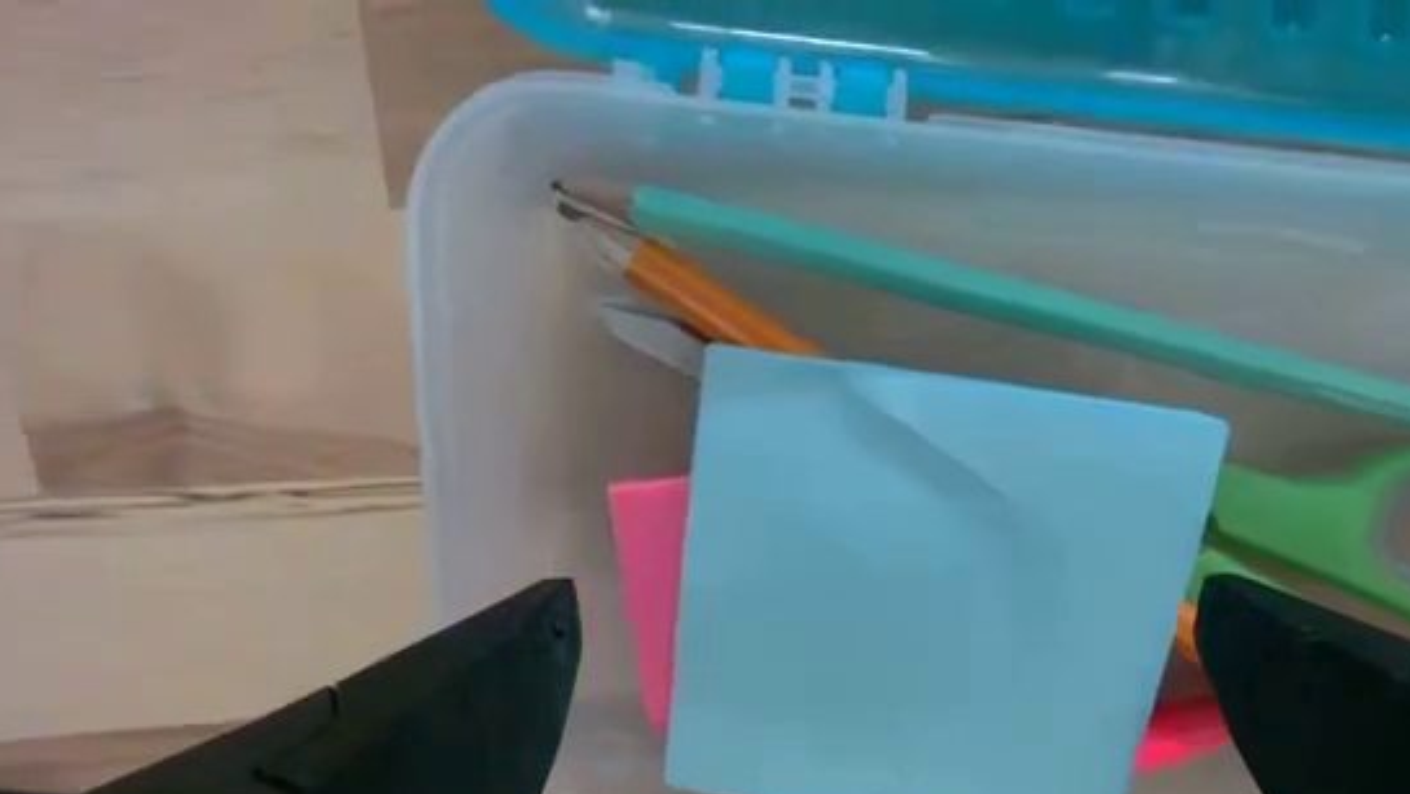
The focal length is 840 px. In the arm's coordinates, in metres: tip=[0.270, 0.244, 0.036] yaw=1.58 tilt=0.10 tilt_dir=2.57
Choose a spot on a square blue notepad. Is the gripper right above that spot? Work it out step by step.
Square blue notepad: at (935, 596)
Going straight down, the gripper lands at: (884, 561)
Error right in the picture ≈ 0.007 m
Error up in the picture ≈ -0.006 m
Picture right, in the arm's axes = (cos(yaw), sin(yaw)) = (cos(1.58), sin(1.58)) = (-0.009, 1.000)
Picture up, in the arm's axes = (-sin(yaw), cos(yaw)) = (-1.000, -0.009)
Move = error right × picture right + error up × picture up = 0.007 × (-0.009, 1.000) + (-0.006) × (-1.000, -0.009) = (0.006, 0.007) m
Target = tip + move = (0.270, 0.244) + (0.006, 0.007) = (0.276, 0.251) m
Length of the move = √(0.006² + 0.007²) = 0.009 m
Lined up (within 0.02 m)? 0.009 < 0.02, so yes
